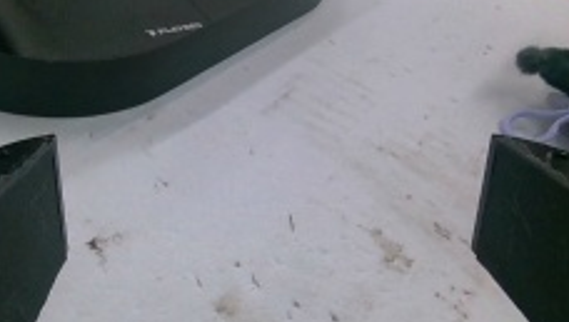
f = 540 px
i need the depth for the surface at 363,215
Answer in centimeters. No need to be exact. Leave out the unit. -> 24
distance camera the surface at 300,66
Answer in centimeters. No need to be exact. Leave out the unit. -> 31
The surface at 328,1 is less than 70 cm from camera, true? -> yes
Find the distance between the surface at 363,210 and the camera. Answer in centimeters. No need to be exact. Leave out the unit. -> 24
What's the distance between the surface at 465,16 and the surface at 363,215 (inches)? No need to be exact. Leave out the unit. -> 10
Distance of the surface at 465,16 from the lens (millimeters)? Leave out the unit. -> 429
